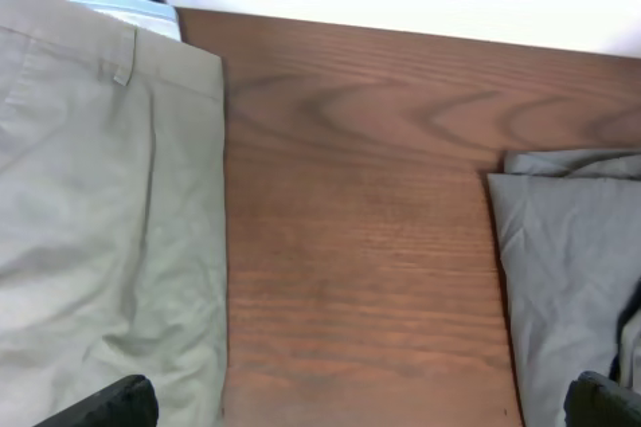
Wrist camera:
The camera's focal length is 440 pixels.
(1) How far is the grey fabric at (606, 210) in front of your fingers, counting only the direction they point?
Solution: The grey fabric at (606, 210): 0.322m.
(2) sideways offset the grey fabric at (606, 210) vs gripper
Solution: Best guess: 0.234m to the right.
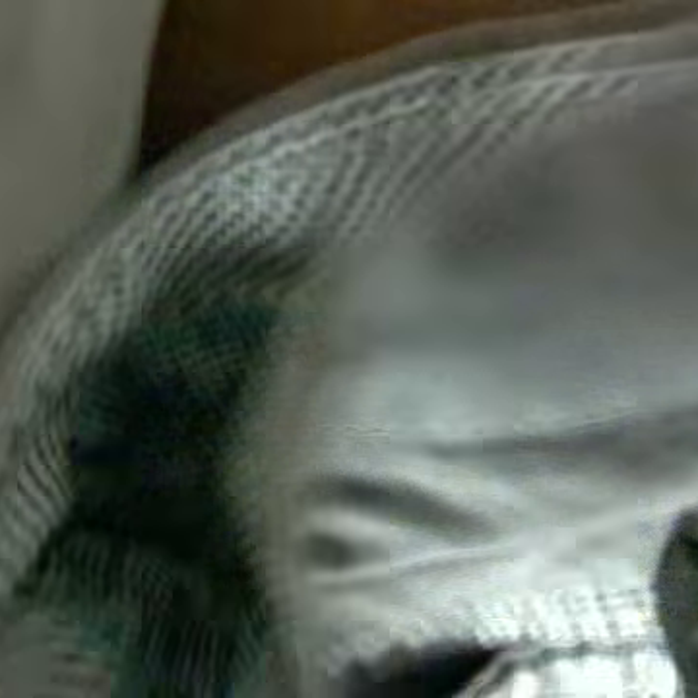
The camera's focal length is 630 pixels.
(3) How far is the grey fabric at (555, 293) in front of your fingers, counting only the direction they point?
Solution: The grey fabric at (555, 293): 0.019m.
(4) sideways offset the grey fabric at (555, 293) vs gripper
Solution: Best guess: 0.025m to the right.
